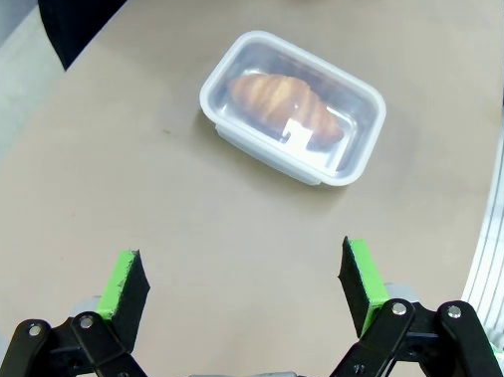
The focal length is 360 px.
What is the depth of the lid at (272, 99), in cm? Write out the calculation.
Physical size ≈ 19.5 cm
Edges: (215, 69), (370, 152)
Apparent size = sqrt((370 - 215)^2 + (152 - 69)^2) = 176 px
Depth = focal length * physical size / apparent size = 360 * 19.5 / 176 = 39.9 cm
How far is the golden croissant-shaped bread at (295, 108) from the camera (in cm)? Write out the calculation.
Physical size ≈ 13.2 cm
Edges: (229, 89), (336, 120)
Apparent size = sqrt((336 - 229)^2 + (120 - 89)^2) = 111 px
Depth = focal length * physical size / apparent size = 360 * 13.2 / 111 = 42.8 cm
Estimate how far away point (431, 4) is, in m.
0.546
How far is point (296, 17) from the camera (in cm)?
50.2
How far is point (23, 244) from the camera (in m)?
0.362
